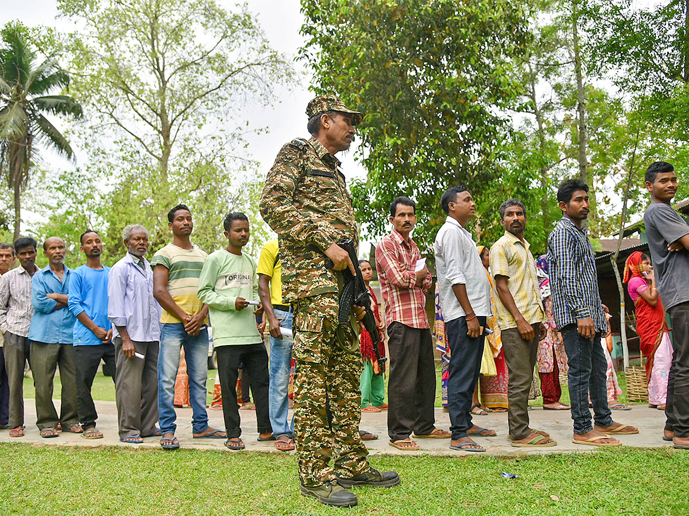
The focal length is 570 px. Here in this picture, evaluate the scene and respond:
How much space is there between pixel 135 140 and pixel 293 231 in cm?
2094

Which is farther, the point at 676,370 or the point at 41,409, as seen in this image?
the point at 41,409

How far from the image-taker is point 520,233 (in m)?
5.20

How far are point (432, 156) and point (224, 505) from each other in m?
10.1

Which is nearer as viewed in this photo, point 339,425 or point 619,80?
point 339,425

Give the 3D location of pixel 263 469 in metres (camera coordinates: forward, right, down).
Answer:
(4.20, -0.59, 1.56)

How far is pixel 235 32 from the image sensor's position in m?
23.1

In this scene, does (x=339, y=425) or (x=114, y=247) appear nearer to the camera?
(x=339, y=425)

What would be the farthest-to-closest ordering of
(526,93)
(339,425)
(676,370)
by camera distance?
(526,93)
(676,370)
(339,425)

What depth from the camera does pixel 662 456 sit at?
4.03 metres

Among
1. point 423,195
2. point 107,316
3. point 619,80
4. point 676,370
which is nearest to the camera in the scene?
point 676,370

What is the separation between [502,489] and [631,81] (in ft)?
32.2

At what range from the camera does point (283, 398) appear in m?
5.14

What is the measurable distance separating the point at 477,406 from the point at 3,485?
4.94 m

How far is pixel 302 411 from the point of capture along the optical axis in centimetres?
347

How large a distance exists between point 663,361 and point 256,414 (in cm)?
461

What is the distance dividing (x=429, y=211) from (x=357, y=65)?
3591mm

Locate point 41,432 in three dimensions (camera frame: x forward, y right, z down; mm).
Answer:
(5918, -3151, 1816)

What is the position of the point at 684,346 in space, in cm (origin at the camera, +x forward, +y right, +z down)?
(438, 261, 68)

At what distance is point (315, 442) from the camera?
11.3 feet

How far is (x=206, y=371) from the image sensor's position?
549cm

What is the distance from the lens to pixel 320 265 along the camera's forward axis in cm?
357

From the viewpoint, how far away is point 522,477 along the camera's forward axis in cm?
370
